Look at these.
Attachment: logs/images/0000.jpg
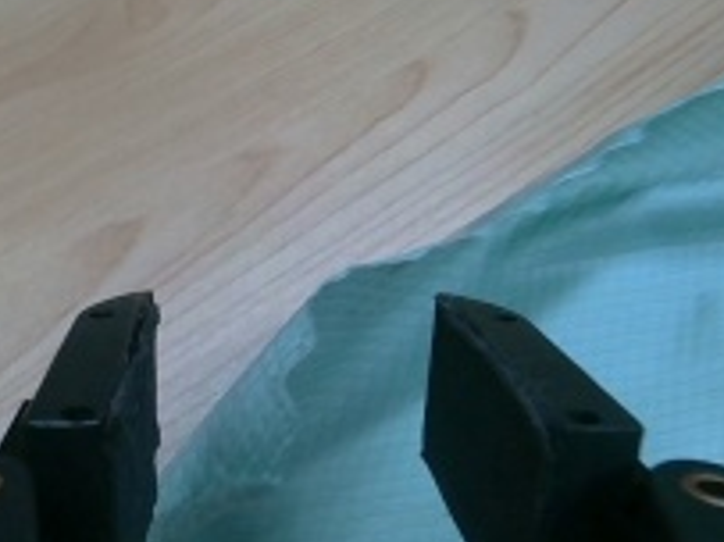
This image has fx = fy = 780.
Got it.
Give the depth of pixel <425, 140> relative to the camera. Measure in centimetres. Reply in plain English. The distance between the lens and pixel <425, 140> is 19.1 cm.
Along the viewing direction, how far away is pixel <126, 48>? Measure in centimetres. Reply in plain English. The camera sees pixel <126, 48> at a depth of 19.6 cm.
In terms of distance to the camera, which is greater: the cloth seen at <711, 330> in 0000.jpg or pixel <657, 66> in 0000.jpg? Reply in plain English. Between the cloth seen at <711, 330> in 0000.jpg and pixel <657, 66> in 0000.jpg, the greater distance from the camera belongs to pixel <657, 66> in 0000.jpg.
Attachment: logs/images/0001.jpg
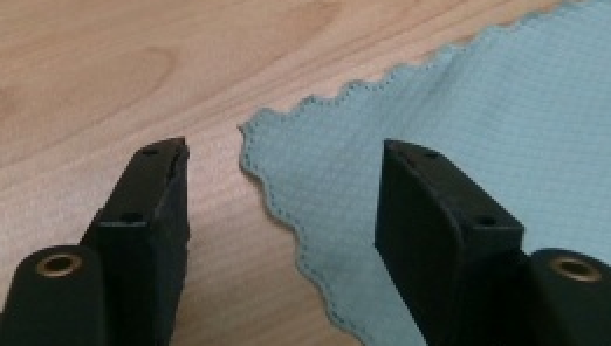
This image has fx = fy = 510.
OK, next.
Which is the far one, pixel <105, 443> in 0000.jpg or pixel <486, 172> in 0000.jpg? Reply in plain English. Comparing how far pixel <105, 443> in 0000.jpg and pixel <486, 172> in 0000.jpg are from the camera, the farther is pixel <486, 172> in 0000.jpg.
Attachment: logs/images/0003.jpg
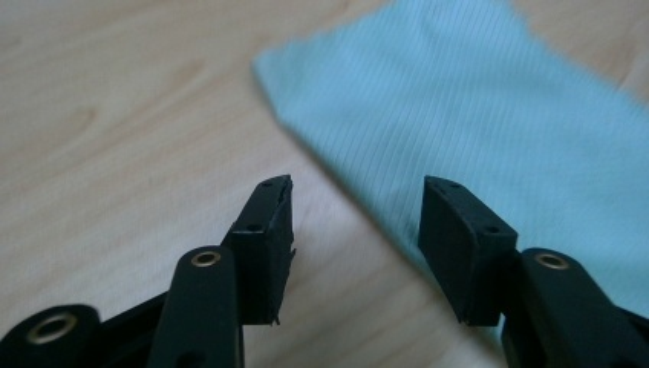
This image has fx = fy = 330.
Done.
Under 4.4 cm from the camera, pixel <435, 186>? no
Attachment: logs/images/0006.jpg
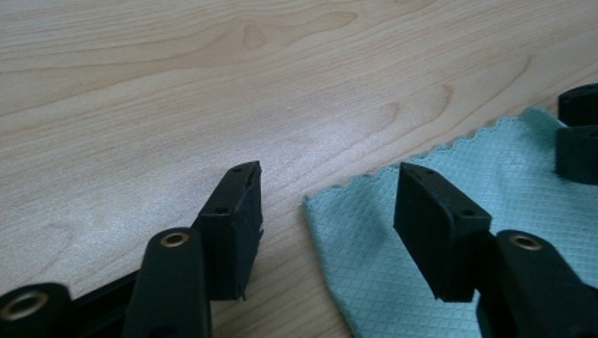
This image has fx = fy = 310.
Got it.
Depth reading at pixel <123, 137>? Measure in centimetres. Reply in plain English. The camera sees pixel <123, 137> at a depth of 11.3 cm.
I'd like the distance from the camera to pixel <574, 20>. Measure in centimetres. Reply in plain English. The image puts pixel <574, 20> at a depth of 19.4 cm.
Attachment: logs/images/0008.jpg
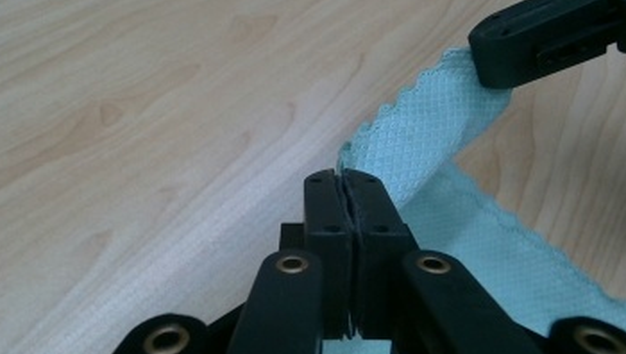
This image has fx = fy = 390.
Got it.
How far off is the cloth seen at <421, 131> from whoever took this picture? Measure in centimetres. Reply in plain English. The camera is separated from the cloth seen at <421, 131> by 13.6 cm.
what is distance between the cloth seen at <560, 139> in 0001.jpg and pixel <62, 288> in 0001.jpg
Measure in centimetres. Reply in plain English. A straight line from the cloth seen at <560, 139> in 0001.jpg to pixel <62, 288> in 0001.jpg would be 13.4 cm long.
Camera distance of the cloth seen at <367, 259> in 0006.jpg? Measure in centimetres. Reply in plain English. The cloth seen at <367, 259> in 0006.jpg lies at roughly 9.3 cm from the camera.
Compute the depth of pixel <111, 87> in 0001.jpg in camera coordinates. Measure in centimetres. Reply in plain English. From the lens, pixel <111, 87> in 0001.jpg is about 12.6 cm away.
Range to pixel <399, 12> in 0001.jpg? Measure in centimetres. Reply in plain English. Pixel <399, 12> in 0001.jpg has a depth from the camera of 15.4 cm.
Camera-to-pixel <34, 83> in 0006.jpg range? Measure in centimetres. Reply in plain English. From where the picture was taken, pixel <34, 83> in 0006.jpg is about 11.6 cm away.
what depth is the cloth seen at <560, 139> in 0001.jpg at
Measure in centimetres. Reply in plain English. The cloth seen at <560, 139> in 0001.jpg sits 14.7 cm from the camera.
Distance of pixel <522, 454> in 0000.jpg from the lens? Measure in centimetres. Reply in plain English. The range from the camera to pixel <522, 454> in 0000.jpg is 7.9 cm.
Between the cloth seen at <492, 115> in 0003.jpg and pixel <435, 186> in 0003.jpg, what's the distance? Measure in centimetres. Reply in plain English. The vector from the cloth seen at <492, 115> in 0003.jpg to pixel <435, 186> in 0003.jpg has a length of 7.0 cm.
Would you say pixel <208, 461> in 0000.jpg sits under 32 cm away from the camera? yes
